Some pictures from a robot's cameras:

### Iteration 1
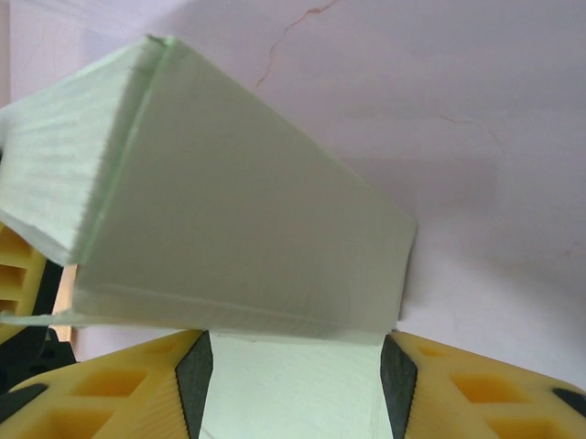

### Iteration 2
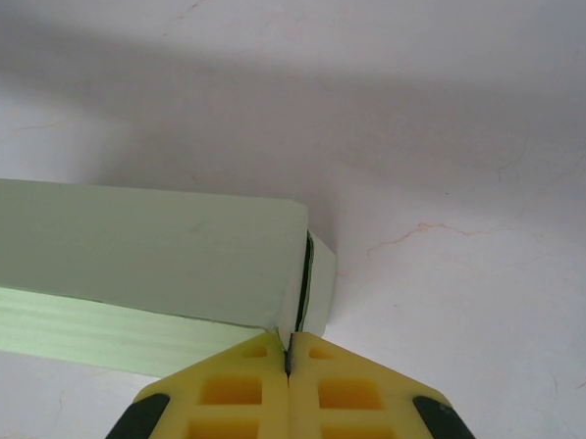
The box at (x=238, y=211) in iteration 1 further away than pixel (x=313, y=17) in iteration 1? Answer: No
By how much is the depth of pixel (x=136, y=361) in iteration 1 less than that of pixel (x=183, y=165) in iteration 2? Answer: 135 millimeters
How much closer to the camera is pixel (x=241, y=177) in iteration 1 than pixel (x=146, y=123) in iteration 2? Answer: 141 millimeters
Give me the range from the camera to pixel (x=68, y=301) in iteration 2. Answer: 96 millimeters
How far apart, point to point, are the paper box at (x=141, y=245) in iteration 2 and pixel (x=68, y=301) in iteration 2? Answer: 23 millimeters
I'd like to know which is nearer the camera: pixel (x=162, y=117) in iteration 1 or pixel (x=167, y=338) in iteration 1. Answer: Pixel (x=162, y=117) in iteration 1
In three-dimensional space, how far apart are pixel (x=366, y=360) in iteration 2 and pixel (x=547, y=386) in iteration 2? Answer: 159 millimeters
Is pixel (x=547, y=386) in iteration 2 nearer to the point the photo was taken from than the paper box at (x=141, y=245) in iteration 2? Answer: No
